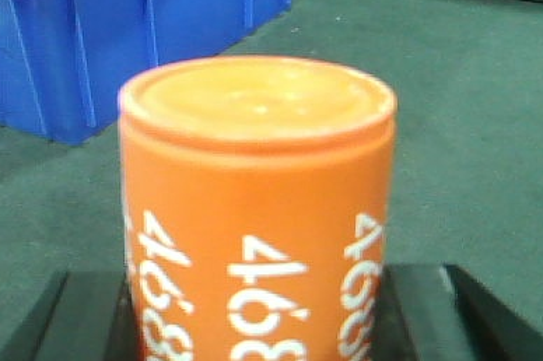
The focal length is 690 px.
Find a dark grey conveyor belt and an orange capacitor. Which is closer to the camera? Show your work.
Dark grey conveyor belt: pixel (526, 119), depth ≈ 66.3 cm
Orange capacitor: pixel (258, 220), depth ≈ 9.0 cm
Depths: 9.0 < 66.3
Closer: orange capacitor
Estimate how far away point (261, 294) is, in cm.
9.5
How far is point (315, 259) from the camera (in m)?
0.094
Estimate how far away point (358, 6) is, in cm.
94.6
